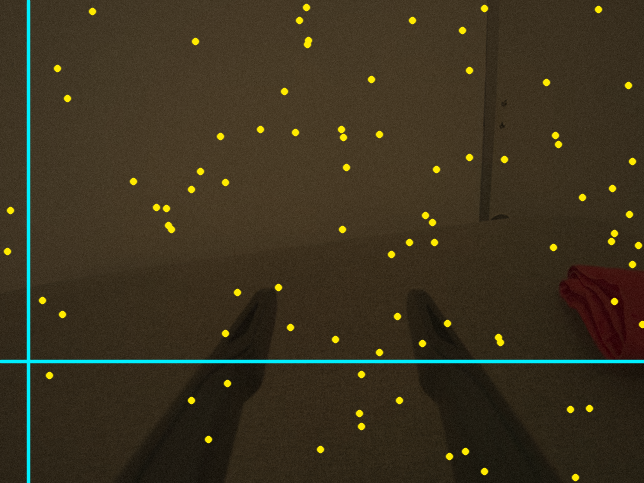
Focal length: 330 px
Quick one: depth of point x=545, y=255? 349 mm
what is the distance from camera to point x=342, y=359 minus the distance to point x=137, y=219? -425 mm
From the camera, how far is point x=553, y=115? 562 mm
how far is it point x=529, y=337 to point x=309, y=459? 193 mm
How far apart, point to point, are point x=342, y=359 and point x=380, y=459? 84 mm
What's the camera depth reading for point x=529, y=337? 258 mm
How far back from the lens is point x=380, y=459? 203 mm
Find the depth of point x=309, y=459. 214 mm
